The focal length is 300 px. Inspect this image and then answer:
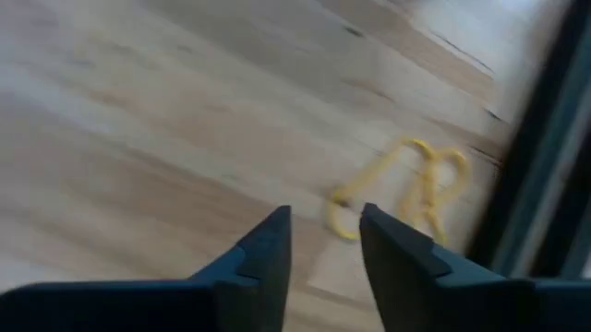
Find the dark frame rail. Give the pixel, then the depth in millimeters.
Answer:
[545,166], 175 millimeters

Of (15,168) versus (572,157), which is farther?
(572,157)

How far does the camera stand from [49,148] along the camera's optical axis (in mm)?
125

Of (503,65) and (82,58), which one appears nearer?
(82,58)

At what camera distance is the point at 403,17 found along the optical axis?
163mm

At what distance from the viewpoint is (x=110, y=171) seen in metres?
0.132

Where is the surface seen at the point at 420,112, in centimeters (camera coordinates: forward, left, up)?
(16.9, -6.7, 3.1)

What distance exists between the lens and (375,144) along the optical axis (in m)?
0.164

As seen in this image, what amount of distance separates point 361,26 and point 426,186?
3.78 inches

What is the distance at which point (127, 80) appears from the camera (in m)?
0.131

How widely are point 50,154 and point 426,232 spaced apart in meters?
0.191

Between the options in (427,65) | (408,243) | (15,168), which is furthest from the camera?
(427,65)

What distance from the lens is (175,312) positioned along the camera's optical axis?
0.034 metres

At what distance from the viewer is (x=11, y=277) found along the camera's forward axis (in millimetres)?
125

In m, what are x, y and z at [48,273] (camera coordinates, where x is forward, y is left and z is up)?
(0.128, 0.110, -0.047)

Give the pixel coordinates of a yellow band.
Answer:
[430, 178]

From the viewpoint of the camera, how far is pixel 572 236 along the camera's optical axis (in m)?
0.183

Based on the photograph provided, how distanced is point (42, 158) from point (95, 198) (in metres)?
0.026

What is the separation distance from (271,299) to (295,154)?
0.095 meters
